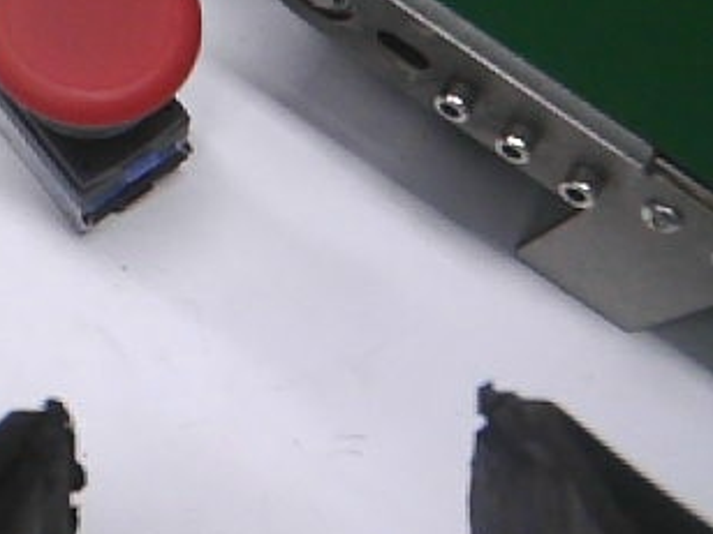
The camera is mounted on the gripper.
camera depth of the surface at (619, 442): 0.275 meters
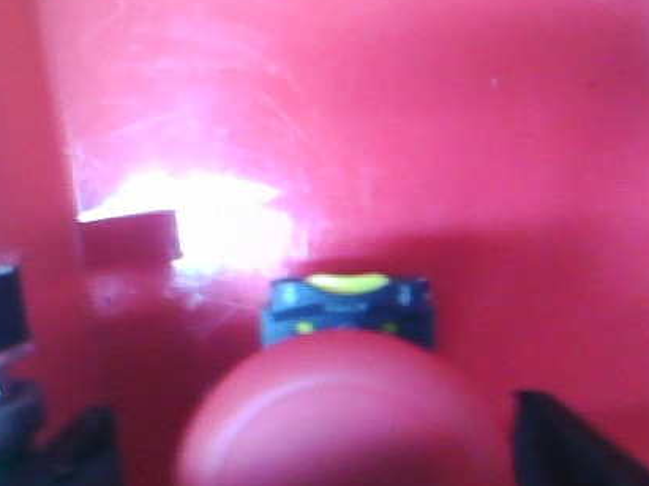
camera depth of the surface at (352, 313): 0.124 meters
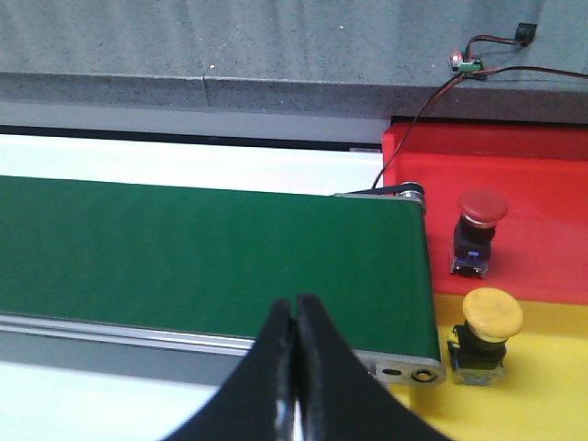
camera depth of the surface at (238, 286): 0.332 meters
